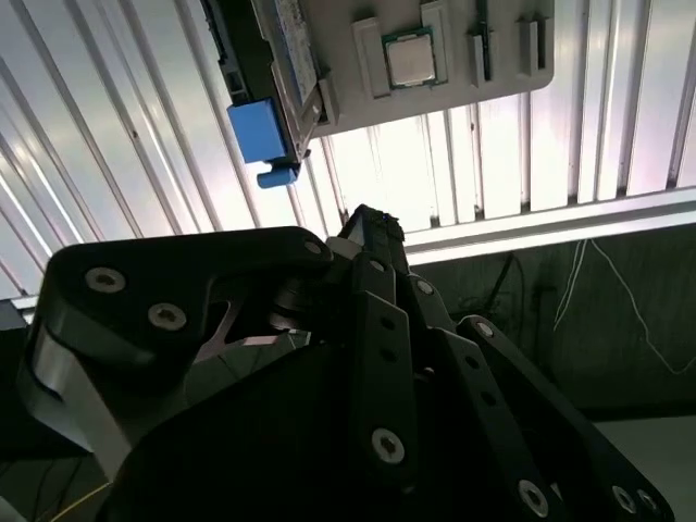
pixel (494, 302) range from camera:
5 ft
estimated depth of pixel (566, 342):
5 ft
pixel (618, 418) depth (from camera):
6 ft
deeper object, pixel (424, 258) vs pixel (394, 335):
pixel (424, 258)
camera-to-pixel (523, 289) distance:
5 ft
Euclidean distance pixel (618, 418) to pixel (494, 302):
3 ft
